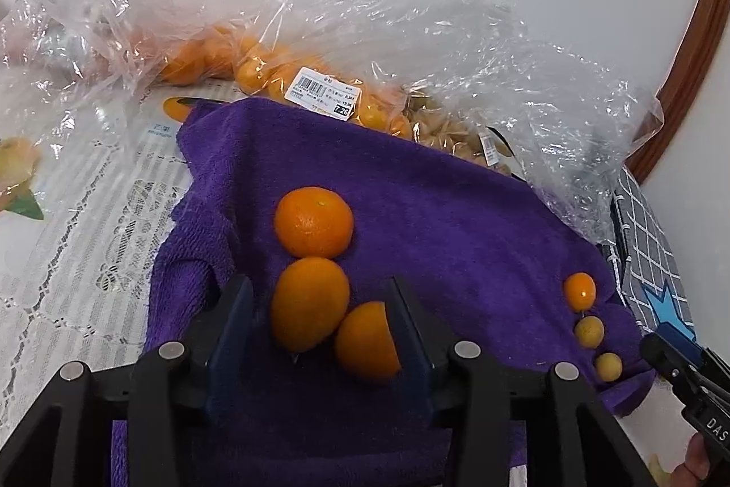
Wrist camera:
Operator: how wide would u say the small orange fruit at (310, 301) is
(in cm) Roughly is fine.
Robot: The small orange fruit at (310, 301): about 3 centimeters.
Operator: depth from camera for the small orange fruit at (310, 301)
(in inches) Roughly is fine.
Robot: The depth is 5 inches.
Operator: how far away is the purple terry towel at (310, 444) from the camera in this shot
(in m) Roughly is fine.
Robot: Depth: 0.11 meters.
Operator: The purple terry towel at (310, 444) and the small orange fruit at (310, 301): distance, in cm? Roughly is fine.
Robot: Best guess: 6 centimeters.
